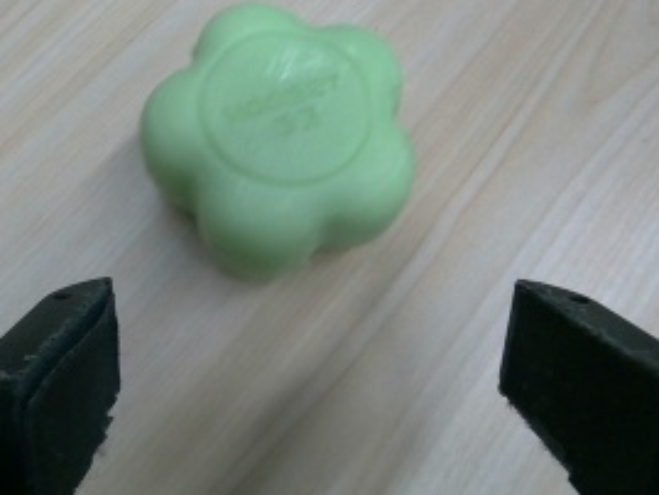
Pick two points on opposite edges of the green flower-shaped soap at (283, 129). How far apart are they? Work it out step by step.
True size ≈ 6.1 cm
Endpoints: (154, 176), (401, 87)
Size in pixels = sqrt((401 - 154)^2 + (176 - 87)^2) = 263 px
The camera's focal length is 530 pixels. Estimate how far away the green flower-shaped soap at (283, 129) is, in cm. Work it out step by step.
Depth = focal length * true size / size in pixels = 530 * 6.1 / 263 = 12.3 cm
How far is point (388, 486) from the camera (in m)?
0.131
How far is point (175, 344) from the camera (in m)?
0.137
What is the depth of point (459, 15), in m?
0.166
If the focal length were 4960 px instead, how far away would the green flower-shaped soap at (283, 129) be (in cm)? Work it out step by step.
Depth = focal length * true size / size in pixels = 4960 * 6.1 / 263 = 115.0 cm
